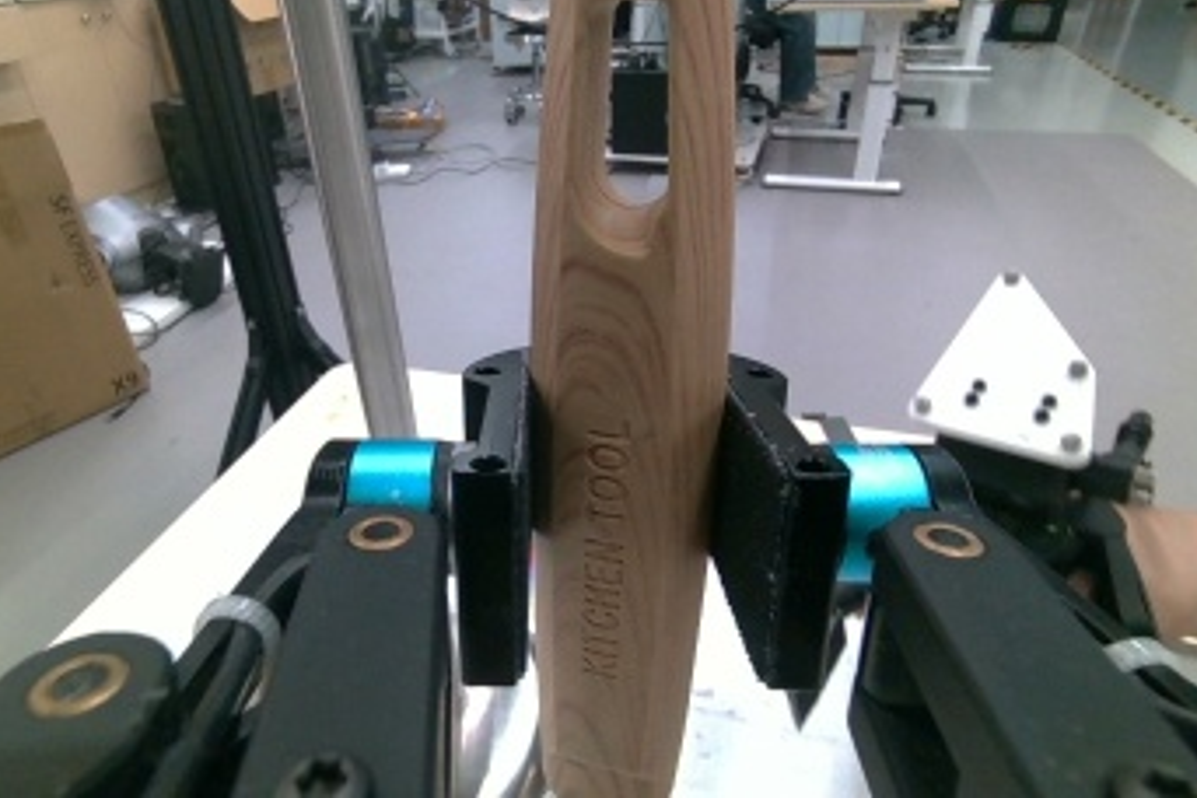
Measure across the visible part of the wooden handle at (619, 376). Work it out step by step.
True size ≈ 2.3 cm
Edges: (534, 373), (723, 381)
Apparent size = √((723 - 534)² + (381 - 373)²) = 189 px
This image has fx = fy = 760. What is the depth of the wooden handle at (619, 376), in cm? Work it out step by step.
Depth = focal length · true size / apparent size = 760 · 2.3 / 189 = 9.2 cm
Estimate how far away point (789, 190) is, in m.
2.936
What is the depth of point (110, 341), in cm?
173.8
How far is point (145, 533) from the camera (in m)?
1.420
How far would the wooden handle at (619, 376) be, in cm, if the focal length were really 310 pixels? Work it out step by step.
Depth = focal length · true size / apparent size = 310 · 2.3 / 189 = 3.8 cm
